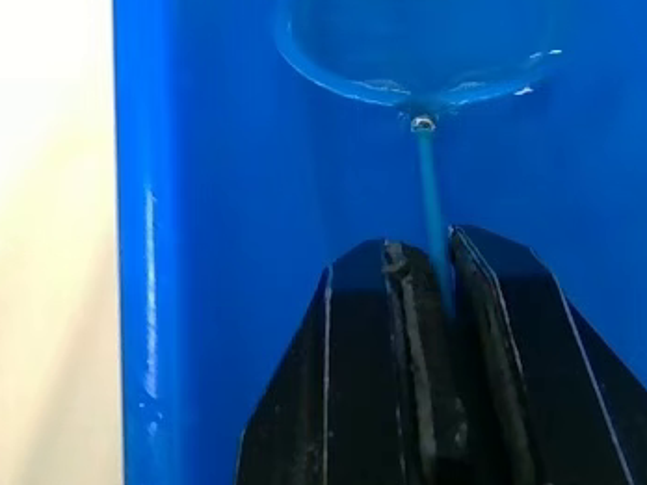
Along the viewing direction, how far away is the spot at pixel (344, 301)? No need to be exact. Maybe 73mm.
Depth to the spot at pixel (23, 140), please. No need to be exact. Estimated at 242mm.
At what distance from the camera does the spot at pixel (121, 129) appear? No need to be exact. The camera is 106mm from the spot at pixel (121, 129).
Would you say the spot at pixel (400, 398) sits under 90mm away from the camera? Yes
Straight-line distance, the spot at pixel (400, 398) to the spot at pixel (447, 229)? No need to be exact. The distance is about 38mm.
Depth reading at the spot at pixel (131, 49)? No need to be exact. Somewhere near 109mm.
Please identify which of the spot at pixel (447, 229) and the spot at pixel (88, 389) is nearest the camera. Going with the spot at pixel (447, 229).
